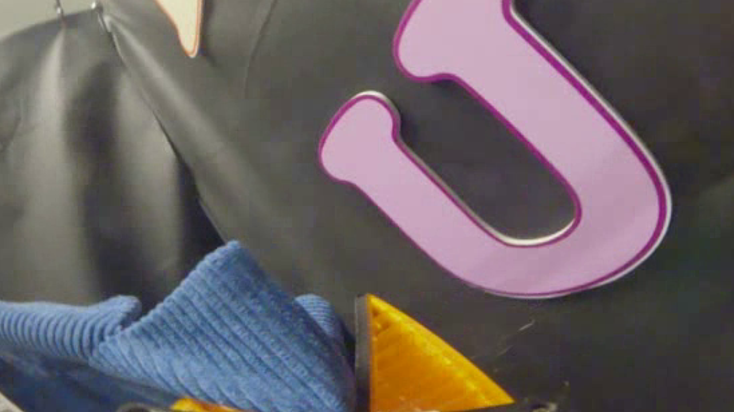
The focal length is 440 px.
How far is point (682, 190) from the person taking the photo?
20.0cm

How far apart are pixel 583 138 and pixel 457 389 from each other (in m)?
0.19

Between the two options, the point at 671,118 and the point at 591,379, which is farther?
the point at 591,379

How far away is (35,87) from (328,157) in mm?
682

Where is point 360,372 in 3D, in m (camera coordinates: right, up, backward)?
(-0.001, -0.050, -0.106)

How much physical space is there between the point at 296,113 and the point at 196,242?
340 millimetres

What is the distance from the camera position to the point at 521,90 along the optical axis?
24.0 cm

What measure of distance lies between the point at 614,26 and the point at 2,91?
0.96 m

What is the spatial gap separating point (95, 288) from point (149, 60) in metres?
0.47

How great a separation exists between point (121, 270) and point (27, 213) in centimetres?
19.6

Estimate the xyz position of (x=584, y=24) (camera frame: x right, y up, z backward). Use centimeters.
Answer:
(12.1, 10.4, -19.2)

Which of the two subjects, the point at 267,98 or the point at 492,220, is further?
the point at 267,98

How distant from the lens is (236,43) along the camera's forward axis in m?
0.44

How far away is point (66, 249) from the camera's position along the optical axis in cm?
53.7

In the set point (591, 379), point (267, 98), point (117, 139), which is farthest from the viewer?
point (117, 139)

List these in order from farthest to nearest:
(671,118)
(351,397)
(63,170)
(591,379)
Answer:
(63,170)
(591,379)
(671,118)
(351,397)

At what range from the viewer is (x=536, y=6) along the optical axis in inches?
8.07

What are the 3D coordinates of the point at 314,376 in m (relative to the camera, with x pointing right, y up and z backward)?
(-0.012, -0.049, -0.098)

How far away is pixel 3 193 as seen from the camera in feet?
1.74

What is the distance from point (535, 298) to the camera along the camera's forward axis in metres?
0.32

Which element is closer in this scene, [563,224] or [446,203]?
[563,224]

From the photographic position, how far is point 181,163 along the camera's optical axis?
699 millimetres

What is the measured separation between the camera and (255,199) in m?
0.58
